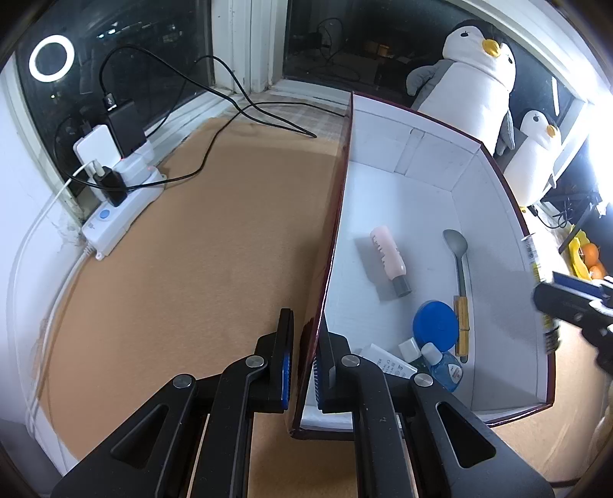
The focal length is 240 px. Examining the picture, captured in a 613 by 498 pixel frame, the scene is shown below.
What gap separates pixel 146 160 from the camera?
0.748ft

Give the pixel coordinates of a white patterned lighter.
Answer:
(549, 332)

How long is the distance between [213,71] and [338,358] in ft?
1.760

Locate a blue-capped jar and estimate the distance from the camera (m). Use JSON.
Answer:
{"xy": [435, 326], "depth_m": 0.184}

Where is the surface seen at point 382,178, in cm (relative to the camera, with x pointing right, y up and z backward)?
(10.8, 10.3, -29.6)

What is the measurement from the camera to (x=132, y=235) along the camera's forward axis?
21.8 cm

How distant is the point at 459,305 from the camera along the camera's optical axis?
0.196m

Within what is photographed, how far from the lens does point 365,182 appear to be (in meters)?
0.287

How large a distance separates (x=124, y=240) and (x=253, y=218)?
15.7cm

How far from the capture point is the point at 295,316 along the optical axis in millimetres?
195

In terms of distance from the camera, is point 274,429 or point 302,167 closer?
point 274,429

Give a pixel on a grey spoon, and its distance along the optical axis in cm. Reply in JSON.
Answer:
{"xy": [458, 253], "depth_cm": 24.0}

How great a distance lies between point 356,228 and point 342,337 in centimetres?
17.1

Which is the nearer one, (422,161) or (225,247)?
(225,247)

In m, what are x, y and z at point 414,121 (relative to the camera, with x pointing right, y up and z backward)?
(0.138, 0.164, -0.233)

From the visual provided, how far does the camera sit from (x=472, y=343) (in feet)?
0.616

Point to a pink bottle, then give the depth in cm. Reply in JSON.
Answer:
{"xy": [387, 257], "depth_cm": 21.4}

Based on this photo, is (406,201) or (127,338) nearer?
(127,338)

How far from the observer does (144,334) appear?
0.169 metres

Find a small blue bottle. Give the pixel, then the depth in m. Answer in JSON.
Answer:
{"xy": [446, 368], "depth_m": 0.158}

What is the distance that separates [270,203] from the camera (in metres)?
0.255

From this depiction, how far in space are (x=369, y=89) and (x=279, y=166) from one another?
315 mm
